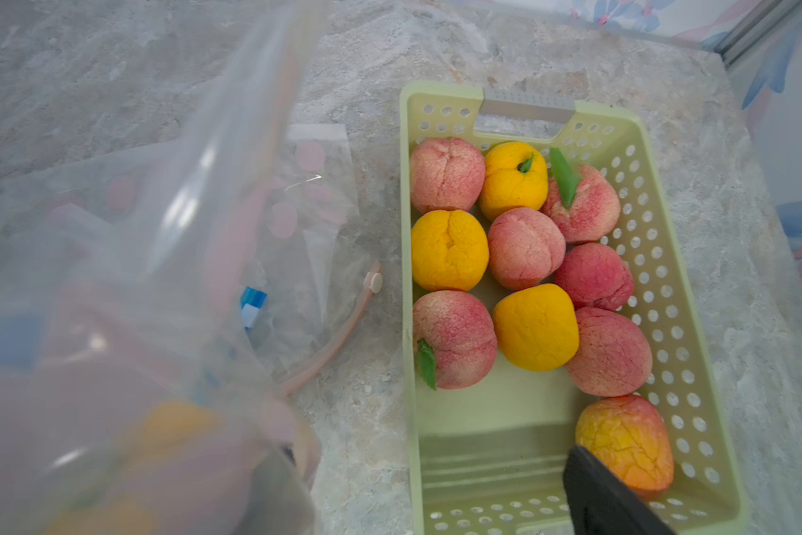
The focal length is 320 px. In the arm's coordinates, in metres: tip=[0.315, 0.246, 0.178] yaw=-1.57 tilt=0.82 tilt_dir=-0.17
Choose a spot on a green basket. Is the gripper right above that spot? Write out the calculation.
Green basket: at (489, 434)
Where the gripper would land: (406, 437)
Error right in the image: about 0.077 m
Error up in the image: about -0.005 m
Image right, in the arm's axes = (cos(yaw), sin(yaw)) = (cos(-1.57), sin(-1.57)) = (0.001, -1.000)
Image up, in the arm's axes = (-sin(yaw), cos(yaw)) = (1.000, 0.001)
Move = error right * image right + error up * image up = 0.077 * (0.001, -1.000) + (-0.005) * (1.000, 0.001) = (-0.005, -0.077) m
Goal = tip + move = (0.315, 0.246) + (-0.005, -0.077) = (0.310, 0.169) m
Distance to move = sqrt((-0.005)^2 + (-0.077)^2) = 0.077 m
Lined up (within 0.02 m)? 0.077 >= 0.02, so no
